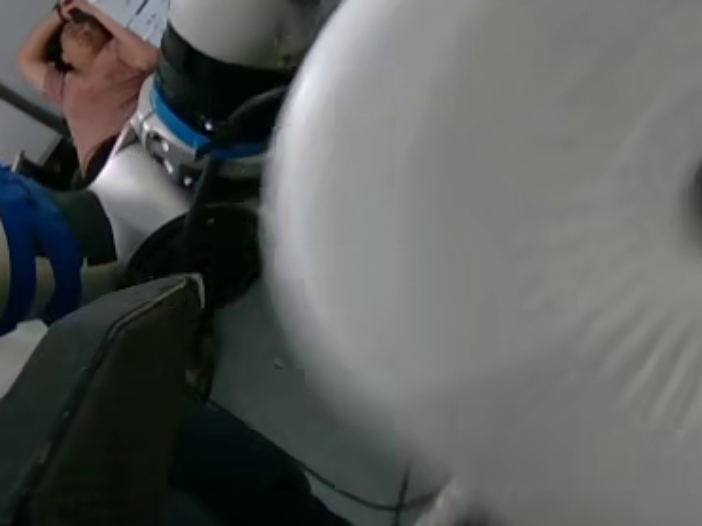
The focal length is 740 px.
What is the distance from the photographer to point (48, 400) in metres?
0.074

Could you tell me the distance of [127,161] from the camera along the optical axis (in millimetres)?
340

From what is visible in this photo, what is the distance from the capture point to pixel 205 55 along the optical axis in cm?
28.8

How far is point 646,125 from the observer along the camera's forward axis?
8.1 cm

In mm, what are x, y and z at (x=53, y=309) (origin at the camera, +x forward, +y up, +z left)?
(306, -18, 120)

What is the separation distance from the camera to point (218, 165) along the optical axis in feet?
1.048

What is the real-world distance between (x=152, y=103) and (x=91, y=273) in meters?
0.079

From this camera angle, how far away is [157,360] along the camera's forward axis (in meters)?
0.089

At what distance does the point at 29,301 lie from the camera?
0.971 ft

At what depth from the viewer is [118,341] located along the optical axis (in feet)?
0.269

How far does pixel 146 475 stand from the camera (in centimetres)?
8.3

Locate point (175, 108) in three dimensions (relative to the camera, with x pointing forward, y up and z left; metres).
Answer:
(0.317, 0.066, 0.075)

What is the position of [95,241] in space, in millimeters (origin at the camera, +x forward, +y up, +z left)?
(318, 10, 108)
